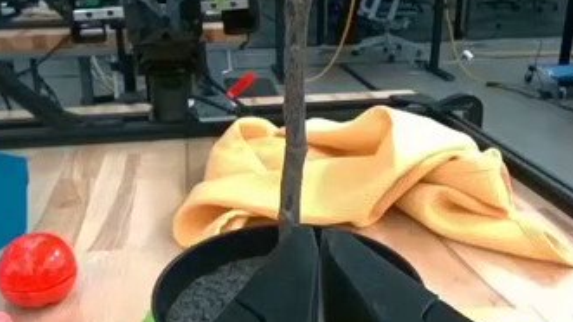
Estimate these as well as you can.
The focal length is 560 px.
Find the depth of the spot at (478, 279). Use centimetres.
44.0 centimetres.
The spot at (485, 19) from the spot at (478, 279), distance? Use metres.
5.336 metres.
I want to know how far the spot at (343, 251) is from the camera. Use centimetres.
9.4 centimetres.
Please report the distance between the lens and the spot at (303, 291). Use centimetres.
7.8 centimetres.
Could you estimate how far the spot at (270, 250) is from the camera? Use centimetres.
30.7 centimetres.
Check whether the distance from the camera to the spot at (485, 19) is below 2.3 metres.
No.
